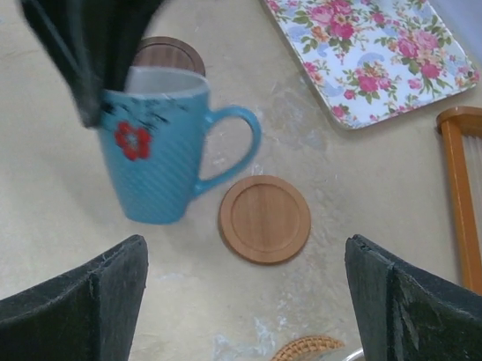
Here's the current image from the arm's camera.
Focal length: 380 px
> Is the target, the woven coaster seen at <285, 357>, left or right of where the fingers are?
right
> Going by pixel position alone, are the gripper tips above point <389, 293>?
yes
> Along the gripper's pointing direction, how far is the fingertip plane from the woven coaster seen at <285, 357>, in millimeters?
22
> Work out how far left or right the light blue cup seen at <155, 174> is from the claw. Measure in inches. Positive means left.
+2.5
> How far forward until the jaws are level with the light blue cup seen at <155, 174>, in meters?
0.096
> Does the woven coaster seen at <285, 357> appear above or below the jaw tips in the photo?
below
